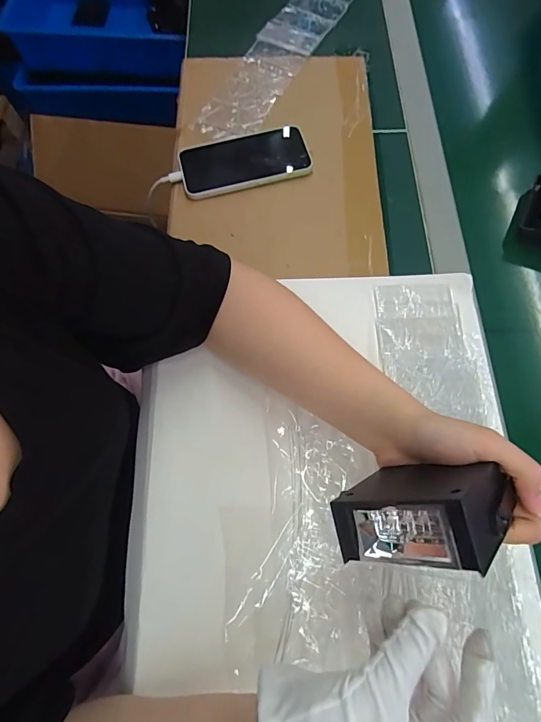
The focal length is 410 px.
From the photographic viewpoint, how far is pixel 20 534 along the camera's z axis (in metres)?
0.258

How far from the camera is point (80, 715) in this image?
305 mm

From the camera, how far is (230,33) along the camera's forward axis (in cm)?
86.8

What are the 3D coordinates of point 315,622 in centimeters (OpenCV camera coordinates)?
(3.7, 21.5, 33.8)

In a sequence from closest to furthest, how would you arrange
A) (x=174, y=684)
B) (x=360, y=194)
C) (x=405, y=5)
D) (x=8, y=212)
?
(x=8, y=212)
(x=174, y=684)
(x=360, y=194)
(x=405, y=5)

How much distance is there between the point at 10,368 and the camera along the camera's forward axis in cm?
24.4

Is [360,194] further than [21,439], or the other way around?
[360,194]

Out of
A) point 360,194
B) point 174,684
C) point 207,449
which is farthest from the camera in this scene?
point 360,194

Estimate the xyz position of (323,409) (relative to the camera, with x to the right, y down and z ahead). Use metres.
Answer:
(0.044, 0.041, 0.348)

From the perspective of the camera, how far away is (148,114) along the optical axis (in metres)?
0.968

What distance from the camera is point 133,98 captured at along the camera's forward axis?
0.979m

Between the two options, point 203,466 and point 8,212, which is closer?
point 8,212

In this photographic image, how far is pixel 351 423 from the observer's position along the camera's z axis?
0.333 metres

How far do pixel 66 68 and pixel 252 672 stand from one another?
1339 mm

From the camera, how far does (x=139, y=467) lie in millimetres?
411

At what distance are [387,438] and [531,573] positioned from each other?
18.9cm

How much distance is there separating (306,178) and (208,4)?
61.9cm

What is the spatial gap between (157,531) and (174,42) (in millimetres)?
1039

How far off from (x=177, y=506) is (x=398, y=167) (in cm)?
53.7

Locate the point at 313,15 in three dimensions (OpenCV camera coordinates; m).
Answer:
(0.070, -0.567, 0.675)

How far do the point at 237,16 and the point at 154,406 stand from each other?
0.881m

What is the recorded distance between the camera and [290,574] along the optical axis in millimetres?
353

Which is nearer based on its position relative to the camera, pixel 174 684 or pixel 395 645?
pixel 395 645
